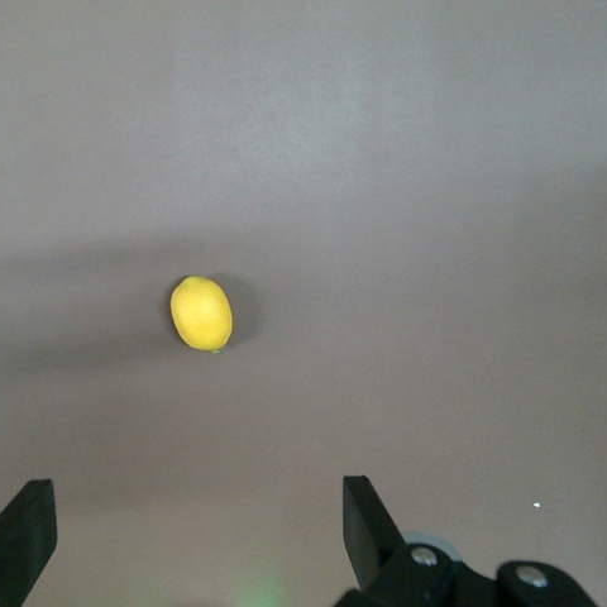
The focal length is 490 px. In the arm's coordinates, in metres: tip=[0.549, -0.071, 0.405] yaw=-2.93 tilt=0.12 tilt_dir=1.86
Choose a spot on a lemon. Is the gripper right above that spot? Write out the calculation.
Lemon: pixel (200, 306)
Where the gripper would land: (216, 276)
Offset right in the image ≈ -0.016 m
Offset up in the image ≈ -0.023 m
Image right, in the arm's axes = (cos(yaw), sin(yaw)) = (cos(-2.93), sin(-2.93)) = (-0.978, -0.210)
Image up, in the arm's axes = (-sin(yaw), cos(yaw)) = (0.210, -0.978)
Move = offset right × image right + offset up × image up = -0.016 × (-0.978, -0.210) + (-0.023) × (0.210, -0.978) = (0.011, 0.026) m
Goal = tip + move = (0.549, -0.071) + (0.011, 0.026) = (0.560, -0.045) m
Distance to move = √(0.011² + 0.026²) = 0.028 m
Lined up (within 0.02 m)? 0.028 ≥ 0.02, so no
